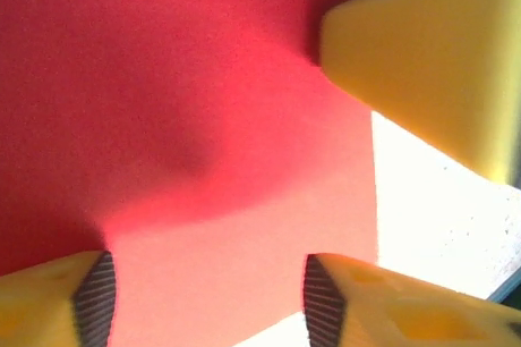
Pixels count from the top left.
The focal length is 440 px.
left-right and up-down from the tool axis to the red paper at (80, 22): Left: 2 centimetres, up: 5 centimetres.
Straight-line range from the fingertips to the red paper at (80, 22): 6 centimetres.
